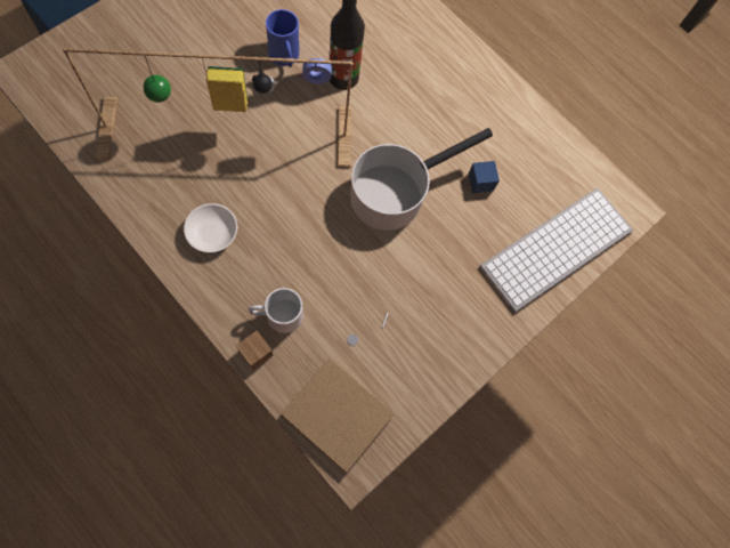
Seen from the camera, the ball at (156, 88) lies at a depth of 1.36 metres.
Measured in 3D, the distance from the ball at (156, 88) to the surface at (358, 167) is 0.45 metres.
From where the picture was taken, the mug at (281, 309) is about 1.42 metres away.
